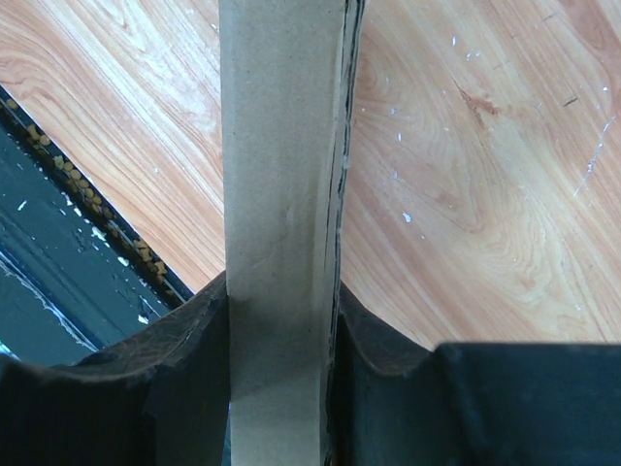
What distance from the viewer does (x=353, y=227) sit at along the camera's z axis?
24.9 centimetres

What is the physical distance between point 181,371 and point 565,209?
9.30 inches

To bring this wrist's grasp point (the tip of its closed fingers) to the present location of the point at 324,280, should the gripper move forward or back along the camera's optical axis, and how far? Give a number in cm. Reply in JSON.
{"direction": "back", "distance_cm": 3.6}

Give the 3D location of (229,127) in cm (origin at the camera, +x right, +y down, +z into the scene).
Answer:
(-2.0, -2.6, 10.1)

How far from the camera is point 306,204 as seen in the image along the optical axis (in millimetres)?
107

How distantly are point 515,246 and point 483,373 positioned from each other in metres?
0.239

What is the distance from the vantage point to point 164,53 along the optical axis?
223mm

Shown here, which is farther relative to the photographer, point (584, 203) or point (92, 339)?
point (92, 339)

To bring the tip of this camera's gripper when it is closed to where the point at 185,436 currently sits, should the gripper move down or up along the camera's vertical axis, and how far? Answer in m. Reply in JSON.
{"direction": "down", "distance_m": 0.024}

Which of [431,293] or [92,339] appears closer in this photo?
[431,293]

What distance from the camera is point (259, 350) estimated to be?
0.395ft

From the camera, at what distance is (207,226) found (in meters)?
0.254

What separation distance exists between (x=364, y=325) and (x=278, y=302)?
0.097 ft

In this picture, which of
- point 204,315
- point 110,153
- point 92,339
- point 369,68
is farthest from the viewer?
point 92,339

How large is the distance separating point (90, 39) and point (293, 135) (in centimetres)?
18.7

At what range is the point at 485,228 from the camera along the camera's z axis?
0.245m

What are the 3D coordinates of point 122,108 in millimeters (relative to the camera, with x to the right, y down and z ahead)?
(-107, -71, 233)

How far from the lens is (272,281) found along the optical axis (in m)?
0.114

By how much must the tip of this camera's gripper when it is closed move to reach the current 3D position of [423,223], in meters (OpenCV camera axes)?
(0.077, -0.023, 0.097)

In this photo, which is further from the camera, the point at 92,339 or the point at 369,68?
the point at 92,339

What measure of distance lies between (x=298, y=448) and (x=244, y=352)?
0.037 metres

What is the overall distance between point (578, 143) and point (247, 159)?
0.205 metres

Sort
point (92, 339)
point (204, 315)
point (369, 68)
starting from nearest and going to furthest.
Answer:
1. point (204, 315)
2. point (369, 68)
3. point (92, 339)

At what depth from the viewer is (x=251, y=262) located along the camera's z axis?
0.112m

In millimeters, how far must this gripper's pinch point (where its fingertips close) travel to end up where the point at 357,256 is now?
113

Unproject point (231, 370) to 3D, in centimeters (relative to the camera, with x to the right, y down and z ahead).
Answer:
(-2.3, 4.1, 12.3)

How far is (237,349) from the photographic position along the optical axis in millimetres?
121
